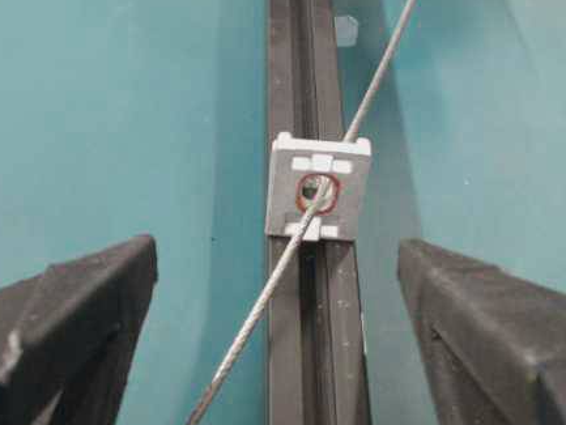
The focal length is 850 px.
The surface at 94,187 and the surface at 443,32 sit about 145 millimeters from each other.
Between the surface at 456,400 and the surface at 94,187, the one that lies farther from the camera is the surface at 94,187.
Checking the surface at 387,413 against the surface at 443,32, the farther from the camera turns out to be the surface at 443,32.
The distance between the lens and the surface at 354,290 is 179 millimeters.
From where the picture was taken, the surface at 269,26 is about 243 millimeters away.
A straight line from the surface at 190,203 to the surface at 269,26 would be 55 millimeters long.
